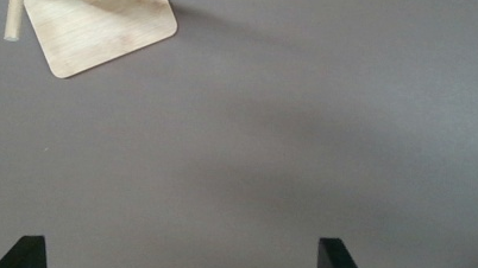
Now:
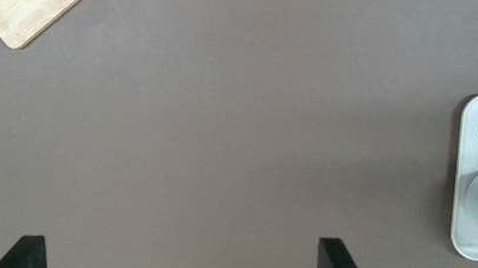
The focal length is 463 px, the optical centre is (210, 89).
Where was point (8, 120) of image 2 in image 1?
[29, 148]
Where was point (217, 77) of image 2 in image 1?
[260, 170]
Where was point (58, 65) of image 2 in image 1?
[100, 108]
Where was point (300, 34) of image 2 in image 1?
[357, 152]
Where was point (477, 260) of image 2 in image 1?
out of view
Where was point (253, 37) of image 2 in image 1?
[310, 140]
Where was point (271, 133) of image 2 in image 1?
[298, 241]
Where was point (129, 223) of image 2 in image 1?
out of view
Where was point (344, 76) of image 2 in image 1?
[387, 206]
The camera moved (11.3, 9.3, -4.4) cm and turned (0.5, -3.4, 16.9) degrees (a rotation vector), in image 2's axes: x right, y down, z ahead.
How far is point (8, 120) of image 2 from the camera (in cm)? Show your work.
In image 1: (29, 148)
Lens distortion: small
Corrected for the turn = (29, 148) rotated by (-0.5, 3.4, -16.9) degrees = (84, 196)
Parallax in x = 84 − 8 = 76 px
Pixels from centre = 84 − 210 = -126 px
Depth = (focal length × move right − pixels from centre × move ahead) ÷ parallax = (463 × 11.3 − (-126) × (-4.4)) ÷ 76 = (5231.9 − 554.4) ÷ 76 = 4677.5 ÷ 76 = 61.5 cm
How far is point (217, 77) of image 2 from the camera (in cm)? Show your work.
In image 1: (260, 170)
Lens distortion: small
Corrected for the turn = (260, 170) rotated by (-0.5, 3.4, -16.9) degrees = (310, 153)
Parallax in x = 310 − 217 = 93 px
Pixels from centre = 310 − 210 = 100 px
Depth = (focal length × move right − pixels from centre × move ahead) ÷ parallax = (463 × 11.3 − 100 × (-4.4)) ÷ 93 = (5231.9 − (-440)) ÷ 93 = 5671.9 ÷ 93 = 61.0 cm
